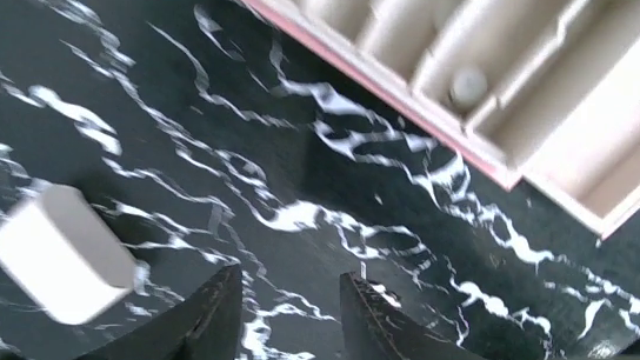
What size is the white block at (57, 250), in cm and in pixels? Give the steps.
True size ≈ 7.2 cm
Endpoints: (19, 204), (106, 310)
Size in the image = sqrt((106 - 19)^2 + (310 - 204)^2) = 137 px
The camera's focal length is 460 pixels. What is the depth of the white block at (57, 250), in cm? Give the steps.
Depth = focal length * true size / size in the image = 460 * 7.2 / 137 = 24.2 cm
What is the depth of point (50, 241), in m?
0.23
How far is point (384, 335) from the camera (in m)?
0.09
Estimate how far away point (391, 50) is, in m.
0.15
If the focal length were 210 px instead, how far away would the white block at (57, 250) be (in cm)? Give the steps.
Depth = focal length * true size / size in the image = 210 * 7.2 / 137 = 11.0 cm
